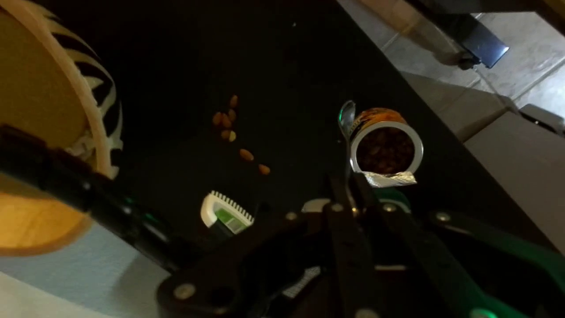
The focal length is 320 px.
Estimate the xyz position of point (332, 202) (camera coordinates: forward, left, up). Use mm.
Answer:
(136, -20, -18)

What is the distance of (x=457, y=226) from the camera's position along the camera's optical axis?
0.378 ft

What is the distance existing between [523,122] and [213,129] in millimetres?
1038

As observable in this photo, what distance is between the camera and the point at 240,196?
502 mm

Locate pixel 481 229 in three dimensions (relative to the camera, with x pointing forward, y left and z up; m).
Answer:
(0.115, -0.069, -0.024)

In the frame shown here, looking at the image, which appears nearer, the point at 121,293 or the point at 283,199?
the point at 283,199

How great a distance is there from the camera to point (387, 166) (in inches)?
16.22

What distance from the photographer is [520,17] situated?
40.03 inches

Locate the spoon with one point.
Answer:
(346, 118)

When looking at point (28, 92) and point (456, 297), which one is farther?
point (28, 92)

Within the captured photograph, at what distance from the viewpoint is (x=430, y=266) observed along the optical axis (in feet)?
0.29

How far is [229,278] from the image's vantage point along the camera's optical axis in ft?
0.29

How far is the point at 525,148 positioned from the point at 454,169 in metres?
0.66

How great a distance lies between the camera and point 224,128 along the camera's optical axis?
1.511 feet

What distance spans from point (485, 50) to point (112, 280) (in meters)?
1.11

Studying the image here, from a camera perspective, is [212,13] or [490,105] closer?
[212,13]

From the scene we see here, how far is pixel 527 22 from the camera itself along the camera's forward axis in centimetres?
102.4

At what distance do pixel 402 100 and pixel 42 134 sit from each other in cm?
45.8
